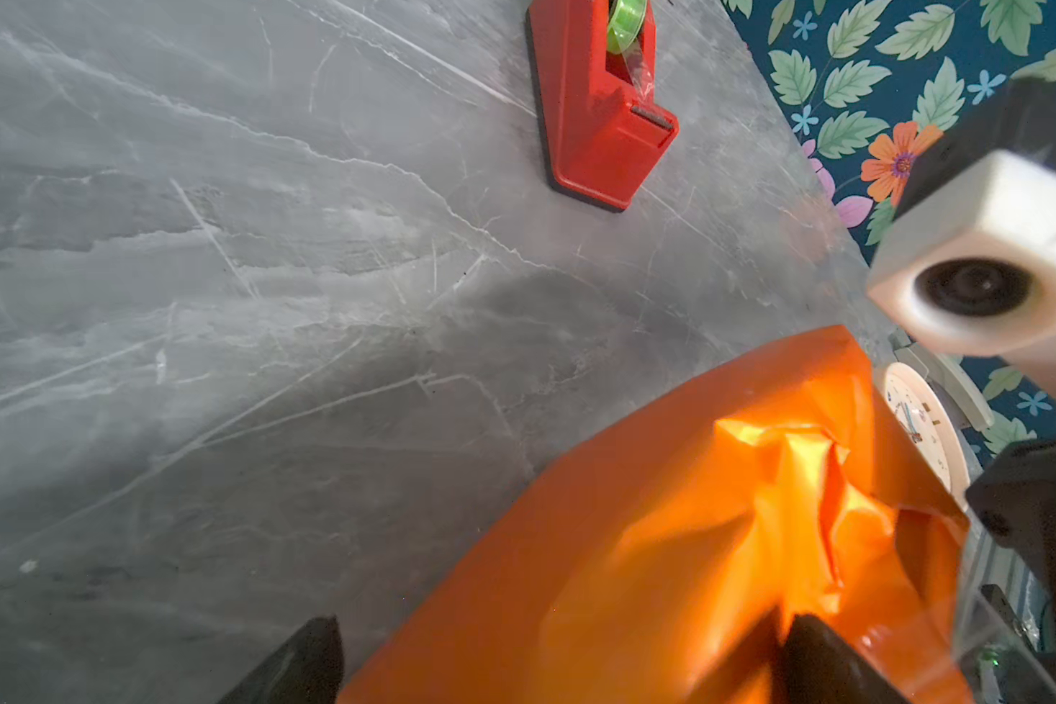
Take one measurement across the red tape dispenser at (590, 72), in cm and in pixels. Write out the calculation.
True span ~ 7.9 cm
Edges: (533, 81), (654, 63)
Span in pixels = sqrt((654 - 533)**2 + (81 - 63)**2) = 122 px
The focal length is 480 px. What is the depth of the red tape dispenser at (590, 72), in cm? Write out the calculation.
Distance = focal length * true span / span in pixels = 480 * 7.9 / 122 = 31.1 cm
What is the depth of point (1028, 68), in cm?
49.3
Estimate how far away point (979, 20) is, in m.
0.508
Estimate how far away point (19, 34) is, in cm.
17.4
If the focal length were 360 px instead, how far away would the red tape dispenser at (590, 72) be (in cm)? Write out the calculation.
Distance = focal length * true span / span in pixels = 360 * 7.9 / 122 = 23.3 cm
